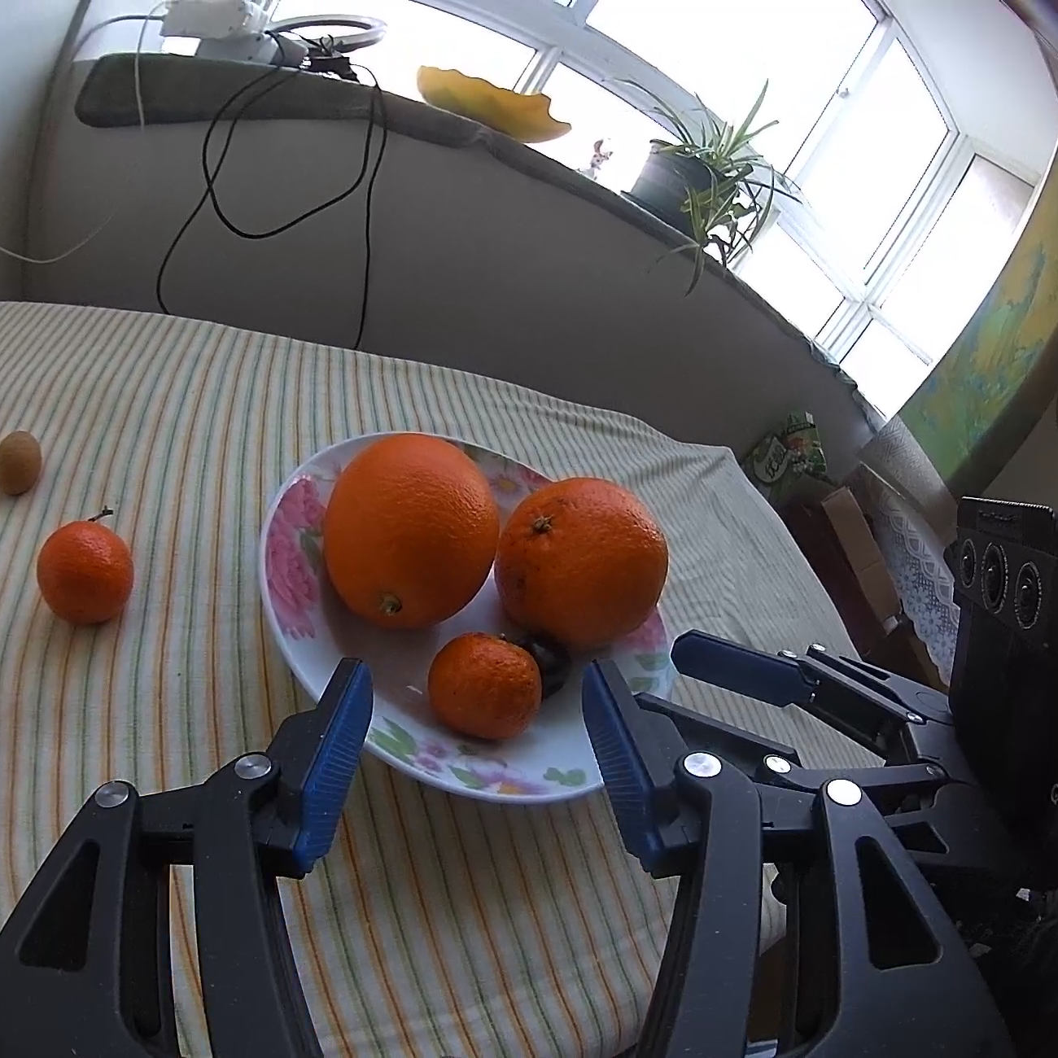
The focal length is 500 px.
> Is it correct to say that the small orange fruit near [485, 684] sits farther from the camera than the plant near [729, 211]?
No
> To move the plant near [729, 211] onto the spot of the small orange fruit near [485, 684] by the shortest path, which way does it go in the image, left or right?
Left
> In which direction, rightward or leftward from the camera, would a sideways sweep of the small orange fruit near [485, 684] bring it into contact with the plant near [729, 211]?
Rightward
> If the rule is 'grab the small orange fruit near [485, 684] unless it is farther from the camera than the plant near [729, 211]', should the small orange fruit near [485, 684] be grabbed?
Yes
